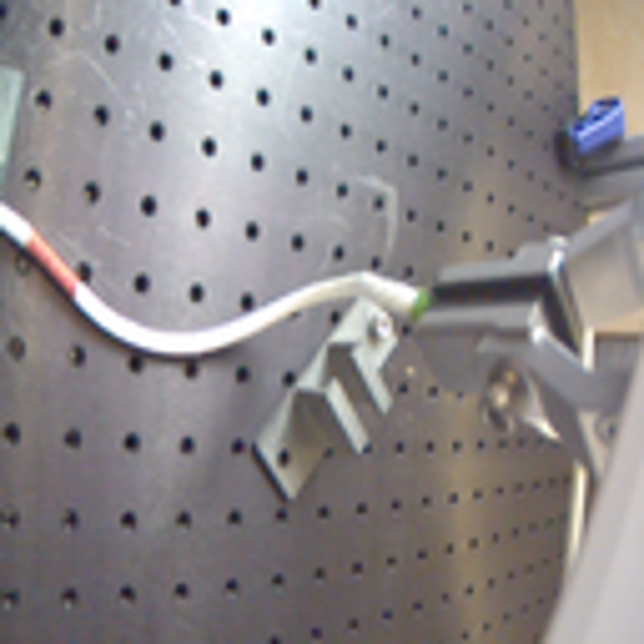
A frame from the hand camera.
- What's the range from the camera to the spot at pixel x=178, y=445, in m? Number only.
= 0.217
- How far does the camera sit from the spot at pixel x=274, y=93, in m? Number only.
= 0.243
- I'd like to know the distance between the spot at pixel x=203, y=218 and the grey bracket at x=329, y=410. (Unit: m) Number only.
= 0.086
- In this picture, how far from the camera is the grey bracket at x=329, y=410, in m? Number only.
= 0.231
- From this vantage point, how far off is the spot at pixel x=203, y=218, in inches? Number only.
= 9.3
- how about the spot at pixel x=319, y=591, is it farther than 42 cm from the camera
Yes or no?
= No
